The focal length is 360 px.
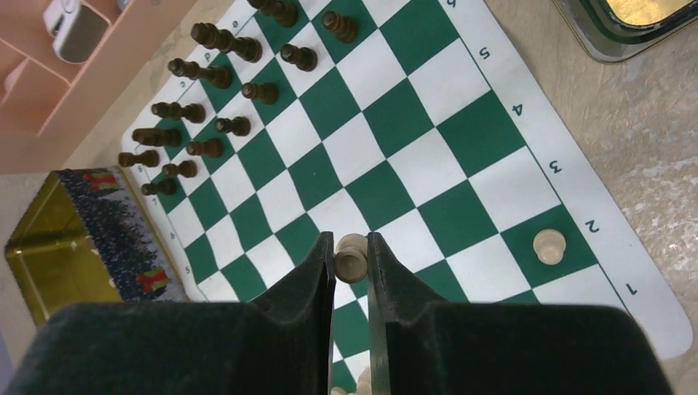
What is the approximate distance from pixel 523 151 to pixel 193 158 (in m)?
0.26

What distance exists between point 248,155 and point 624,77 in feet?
0.80

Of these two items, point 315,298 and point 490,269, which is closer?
point 315,298

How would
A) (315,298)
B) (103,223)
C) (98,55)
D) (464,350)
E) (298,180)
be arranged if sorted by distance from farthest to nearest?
(103,223), (98,55), (298,180), (315,298), (464,350)

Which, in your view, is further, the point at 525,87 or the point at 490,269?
the point at 490,269

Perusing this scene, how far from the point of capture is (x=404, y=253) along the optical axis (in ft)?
0.78

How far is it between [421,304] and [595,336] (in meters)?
0.05

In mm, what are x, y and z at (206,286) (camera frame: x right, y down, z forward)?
(-138, 77, 328)

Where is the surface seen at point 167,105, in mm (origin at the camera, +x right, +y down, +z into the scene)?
(-145, -75, 273)

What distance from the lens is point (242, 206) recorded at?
29.5cm

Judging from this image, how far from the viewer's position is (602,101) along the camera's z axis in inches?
7.05

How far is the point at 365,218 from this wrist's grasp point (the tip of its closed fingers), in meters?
0.10

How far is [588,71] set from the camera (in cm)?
18.0

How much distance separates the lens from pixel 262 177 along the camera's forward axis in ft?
0.92

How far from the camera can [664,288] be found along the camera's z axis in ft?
0.58

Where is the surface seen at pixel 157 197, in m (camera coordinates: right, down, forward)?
(-0.191, -0.005, 0.342)

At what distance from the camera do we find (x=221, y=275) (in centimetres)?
31.7

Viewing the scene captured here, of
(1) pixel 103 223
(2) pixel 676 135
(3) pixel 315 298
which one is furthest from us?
(1) pixel 103 223

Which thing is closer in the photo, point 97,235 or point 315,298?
point 315,298

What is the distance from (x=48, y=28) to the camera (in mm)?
305

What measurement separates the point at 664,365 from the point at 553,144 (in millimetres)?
128

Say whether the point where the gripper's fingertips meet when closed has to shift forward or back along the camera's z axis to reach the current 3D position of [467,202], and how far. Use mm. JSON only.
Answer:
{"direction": "forward", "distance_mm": 65}

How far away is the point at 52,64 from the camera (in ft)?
1.00

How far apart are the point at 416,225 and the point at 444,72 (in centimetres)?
9.5

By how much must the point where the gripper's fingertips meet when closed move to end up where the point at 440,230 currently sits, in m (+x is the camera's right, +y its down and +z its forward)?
(0.055, 0.002, 0.075)

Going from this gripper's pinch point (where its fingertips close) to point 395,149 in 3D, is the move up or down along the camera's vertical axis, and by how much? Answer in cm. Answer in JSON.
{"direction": "up", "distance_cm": 5.0}

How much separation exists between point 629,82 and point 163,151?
350 mm
